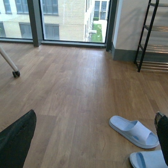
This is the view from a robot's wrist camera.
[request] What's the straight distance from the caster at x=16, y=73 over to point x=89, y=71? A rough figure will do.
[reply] 558 millimeters
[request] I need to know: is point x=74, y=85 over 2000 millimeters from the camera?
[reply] no
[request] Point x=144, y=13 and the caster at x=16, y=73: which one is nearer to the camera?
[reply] the caster at x=16, y=73
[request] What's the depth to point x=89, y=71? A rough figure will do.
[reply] 1188 millimeters
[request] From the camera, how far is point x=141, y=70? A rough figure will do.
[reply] 1229 millimeters
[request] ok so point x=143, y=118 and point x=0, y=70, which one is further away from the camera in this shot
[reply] point x=0, y=70
